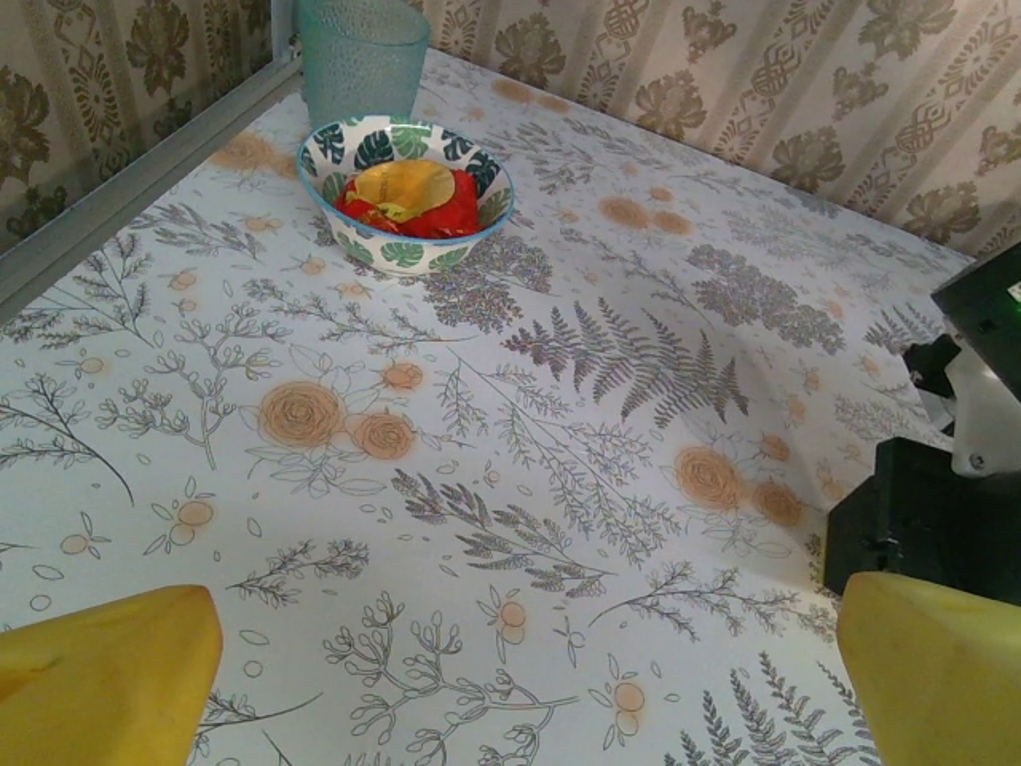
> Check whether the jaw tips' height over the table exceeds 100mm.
yes
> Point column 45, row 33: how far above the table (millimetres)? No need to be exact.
Its height is 51mm.
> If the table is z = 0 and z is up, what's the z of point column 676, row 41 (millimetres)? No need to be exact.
It's 77mm up.
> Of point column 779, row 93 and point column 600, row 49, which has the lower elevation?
It's point column 600, row 49.
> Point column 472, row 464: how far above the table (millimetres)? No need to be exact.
Its height is 0mm.
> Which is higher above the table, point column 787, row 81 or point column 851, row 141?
Point column 787, row 81 is higher.
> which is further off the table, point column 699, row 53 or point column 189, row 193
It's point column 699, row 53.
